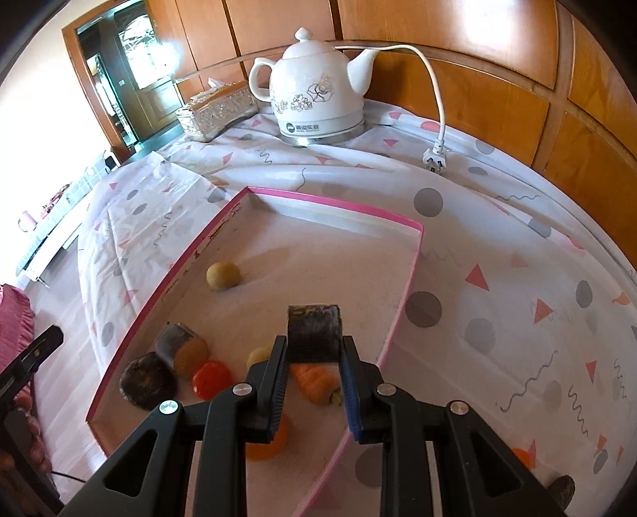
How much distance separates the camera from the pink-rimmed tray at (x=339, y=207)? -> 0.212 m.
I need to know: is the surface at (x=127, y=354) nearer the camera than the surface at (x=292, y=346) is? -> No.
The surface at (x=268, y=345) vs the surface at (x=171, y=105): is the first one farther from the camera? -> No.
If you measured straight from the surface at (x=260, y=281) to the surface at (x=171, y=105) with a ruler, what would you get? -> 4.452 m.
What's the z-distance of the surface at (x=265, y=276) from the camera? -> 0.210 m.
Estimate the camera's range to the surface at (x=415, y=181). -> 0.223 m.
